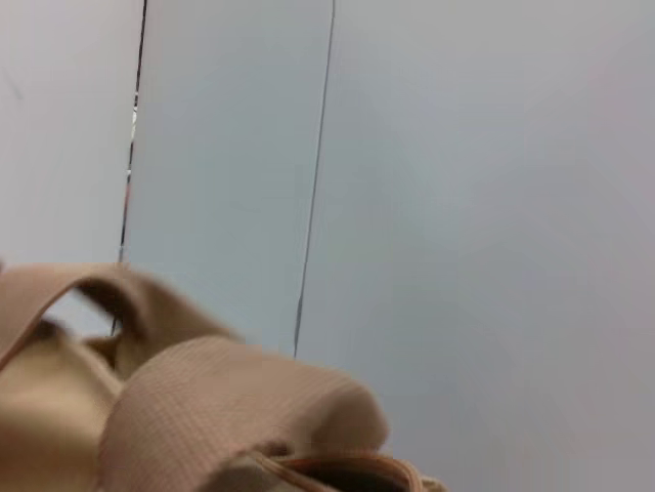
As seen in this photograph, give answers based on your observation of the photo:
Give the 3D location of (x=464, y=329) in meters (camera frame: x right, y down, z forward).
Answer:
(0.124, 0.078, 0.592)

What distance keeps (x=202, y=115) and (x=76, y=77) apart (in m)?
0.190

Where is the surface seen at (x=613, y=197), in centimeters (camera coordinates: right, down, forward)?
(22.9, -4.1, 51.3)

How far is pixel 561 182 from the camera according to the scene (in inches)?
21.18

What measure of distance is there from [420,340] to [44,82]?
0.613 metres

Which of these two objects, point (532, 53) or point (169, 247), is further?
point (169, 247)

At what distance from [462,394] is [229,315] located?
341mm

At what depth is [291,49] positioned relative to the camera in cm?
73.8

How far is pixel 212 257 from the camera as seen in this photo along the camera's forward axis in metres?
0.833

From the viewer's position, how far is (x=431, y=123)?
0.605 meters

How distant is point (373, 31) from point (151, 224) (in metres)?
0.448

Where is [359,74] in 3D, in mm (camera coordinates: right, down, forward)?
(27, -184, 660)

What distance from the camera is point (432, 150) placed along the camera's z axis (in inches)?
23.87

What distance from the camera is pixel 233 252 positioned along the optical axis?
0.807m

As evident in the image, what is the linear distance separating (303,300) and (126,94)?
0.439 m

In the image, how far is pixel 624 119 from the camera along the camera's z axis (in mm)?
507

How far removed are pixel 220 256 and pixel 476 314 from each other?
1.232 feet

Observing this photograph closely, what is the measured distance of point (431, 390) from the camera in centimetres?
61.5

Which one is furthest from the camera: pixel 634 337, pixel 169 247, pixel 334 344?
pixel 169 247

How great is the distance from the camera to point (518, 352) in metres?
0.563

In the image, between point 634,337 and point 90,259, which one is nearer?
point 634,337

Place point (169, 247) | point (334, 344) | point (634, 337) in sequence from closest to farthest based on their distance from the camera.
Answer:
1. point (634, 337)
2. point (334, 344)
3. point (169, 247)

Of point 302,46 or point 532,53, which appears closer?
point 532,53
